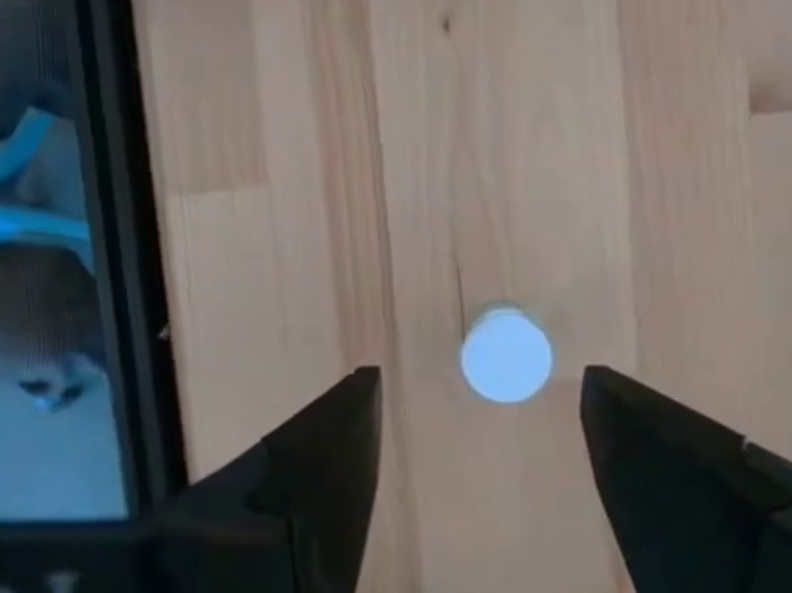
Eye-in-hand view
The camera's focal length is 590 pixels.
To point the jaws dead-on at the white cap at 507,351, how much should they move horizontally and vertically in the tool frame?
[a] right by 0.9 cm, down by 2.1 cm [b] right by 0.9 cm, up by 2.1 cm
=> a
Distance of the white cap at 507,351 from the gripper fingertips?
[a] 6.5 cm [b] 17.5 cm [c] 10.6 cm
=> a
